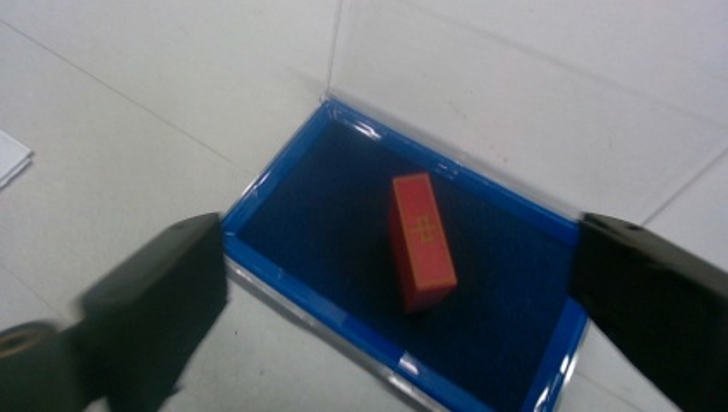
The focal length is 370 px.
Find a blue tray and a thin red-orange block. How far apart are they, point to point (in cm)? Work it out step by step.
Blue tray: pixel (481, 352), depth: about 12.6 cm
Thin red-orange block: pixel (428, 280), depth: about 9.3 cm
Offset in the image plane: about 3.9 cm
Depth offset = 12.6 - 9.3 = 3.3 cm
Straight-line distance = sqrt(offset in the image plane^2 + depth offset^2) = sqrt(3.9^2 + 3.3^2) = 5.1 cm
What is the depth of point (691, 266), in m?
0.065
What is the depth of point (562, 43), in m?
0.204
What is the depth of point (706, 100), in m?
0.186
